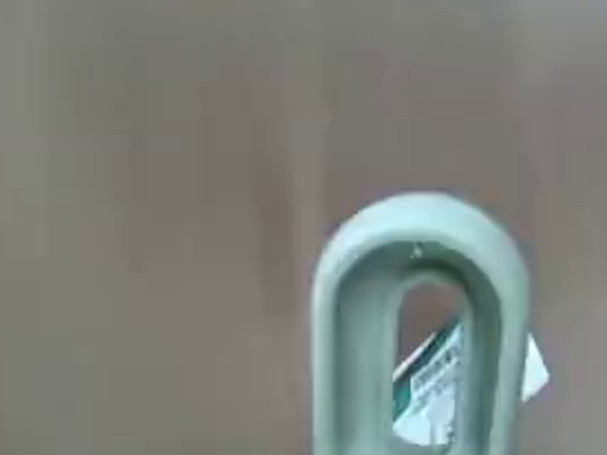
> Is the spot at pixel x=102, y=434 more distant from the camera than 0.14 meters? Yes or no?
Yes
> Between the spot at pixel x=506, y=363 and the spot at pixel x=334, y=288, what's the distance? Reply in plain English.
Straight line: 0.028 meters.
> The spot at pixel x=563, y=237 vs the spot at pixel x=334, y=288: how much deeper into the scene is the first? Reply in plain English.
Looks like 0.076 meters.
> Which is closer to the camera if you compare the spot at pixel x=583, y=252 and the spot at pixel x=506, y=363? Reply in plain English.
The closer one is the spot at pixel x=506, y=363.
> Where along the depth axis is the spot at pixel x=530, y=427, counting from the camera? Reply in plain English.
That's 0.210 meters.
